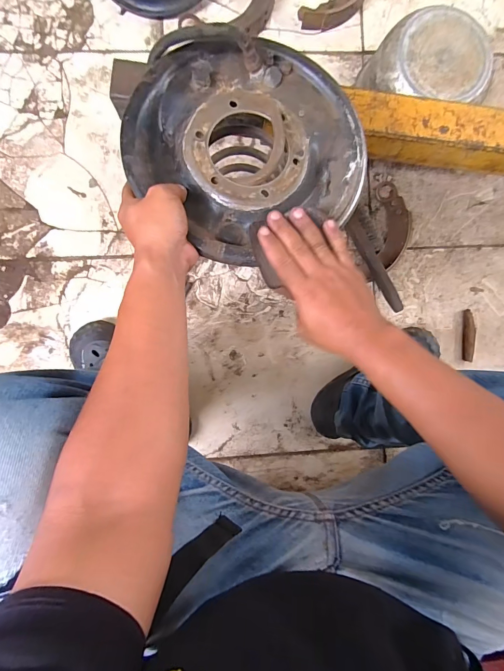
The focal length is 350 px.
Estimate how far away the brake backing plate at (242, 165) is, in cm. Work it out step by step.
Edge pixels: (120, 151), (366, 151)
True span parallel to the image plane ≈ 27.5 cm
Apparent span = 366 - 120 = 246 px
Depth = focal length * true span / apparent span = 350 * 27.5 / 246 = 39.1 cm
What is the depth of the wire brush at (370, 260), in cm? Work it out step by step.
Edge pixels: (353, 214), (397, 312)
True span parallel to the image plane ≈ 20.8 cm
Apparent span = sqrt((397 - 353)^2 + (312 - 214)^2) = 107 px
Depth = focal length * true span / apparent span = 350 * 20.8 / 107 = 68.0 cm
